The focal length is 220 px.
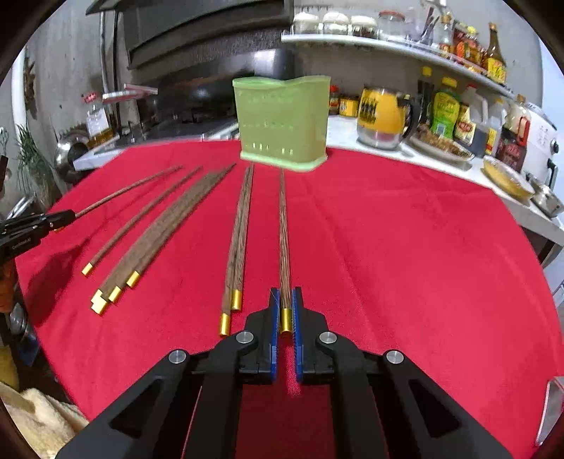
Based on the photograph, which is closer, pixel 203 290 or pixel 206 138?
pixel 203 290

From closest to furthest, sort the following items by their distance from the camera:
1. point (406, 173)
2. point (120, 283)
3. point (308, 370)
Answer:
point (308, 370) < point (120, 283) < point (406, 173)

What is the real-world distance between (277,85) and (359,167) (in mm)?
174

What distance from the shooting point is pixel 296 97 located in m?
0.234

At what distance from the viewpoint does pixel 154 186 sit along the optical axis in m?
0.295

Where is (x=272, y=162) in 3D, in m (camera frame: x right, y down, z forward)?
(-0.018, -0.121, 0.320)

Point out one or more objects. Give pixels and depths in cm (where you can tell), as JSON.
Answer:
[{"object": "shelf bottles", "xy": [494, 64]}, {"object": "red worktop", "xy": [405, 254], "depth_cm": 18.0}]

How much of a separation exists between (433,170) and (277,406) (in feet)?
1.418

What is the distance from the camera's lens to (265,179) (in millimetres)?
286

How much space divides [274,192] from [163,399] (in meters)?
0.243

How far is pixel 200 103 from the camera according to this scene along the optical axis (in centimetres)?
52.8

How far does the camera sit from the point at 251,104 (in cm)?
27.3

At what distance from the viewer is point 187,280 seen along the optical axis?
0.167 metres

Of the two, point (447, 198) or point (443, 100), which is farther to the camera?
point (443, 100)

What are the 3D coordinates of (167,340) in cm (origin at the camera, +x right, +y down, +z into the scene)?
(-8.3, 7.0, 12.7)

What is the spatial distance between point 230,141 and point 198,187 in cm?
20.4

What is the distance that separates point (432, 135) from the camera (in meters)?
0.433

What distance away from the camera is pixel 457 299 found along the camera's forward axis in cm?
13.9
